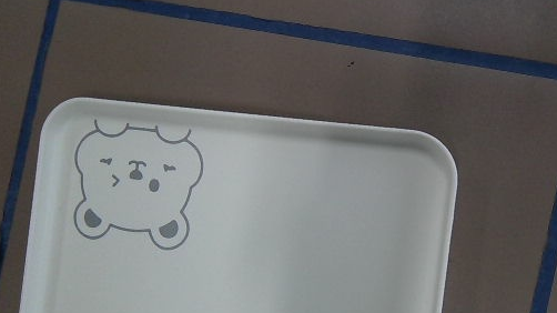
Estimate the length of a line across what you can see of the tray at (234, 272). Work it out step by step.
True span: about 30.9 cm
Edges: (27, 250), (441, 300)
Span in pixels = sqrt((441 - 27)^2 + (300 - 250)^2) = 417 px
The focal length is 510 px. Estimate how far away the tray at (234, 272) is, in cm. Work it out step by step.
Depth = focal length * true span / span in pixels = 510 * 30.9 / 417 = 37.8 cm
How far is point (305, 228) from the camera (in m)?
0.364
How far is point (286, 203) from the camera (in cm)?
36.7
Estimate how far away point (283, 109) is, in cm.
37.1
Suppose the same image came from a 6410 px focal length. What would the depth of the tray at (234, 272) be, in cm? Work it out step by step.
Depth = focal length * true span / span in pixels = 6410 * 30.9 / 417 = 475.0 cm
